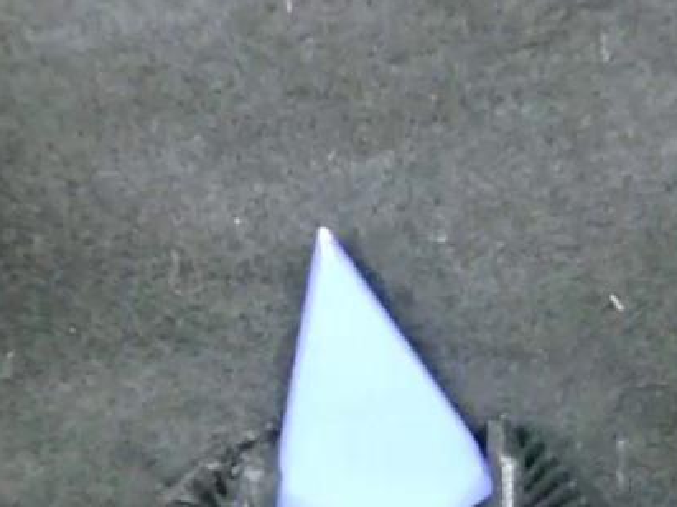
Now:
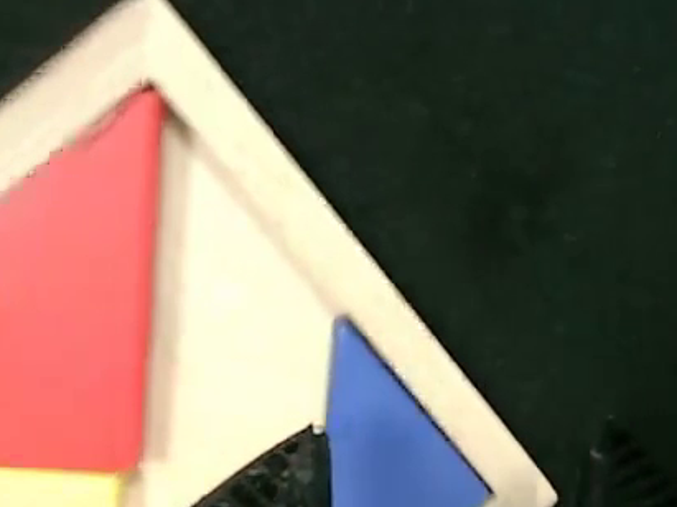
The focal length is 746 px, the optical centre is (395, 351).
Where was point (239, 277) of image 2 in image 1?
out of view
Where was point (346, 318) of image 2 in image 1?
out of view
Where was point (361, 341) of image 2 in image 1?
out of view
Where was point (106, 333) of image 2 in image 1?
out of view
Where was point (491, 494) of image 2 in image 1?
out of view
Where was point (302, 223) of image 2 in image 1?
out of view
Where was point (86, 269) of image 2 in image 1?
out of view
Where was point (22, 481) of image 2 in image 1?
out of view
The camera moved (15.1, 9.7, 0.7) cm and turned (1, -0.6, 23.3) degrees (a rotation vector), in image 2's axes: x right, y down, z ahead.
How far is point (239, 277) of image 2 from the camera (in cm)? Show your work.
In image 1: out of view, so can't triangulate
Depth ≈ 14.7 cm
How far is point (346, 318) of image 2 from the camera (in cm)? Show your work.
In image 1: out of view, so can't triangulate
Depth ≈ 15.2 cm
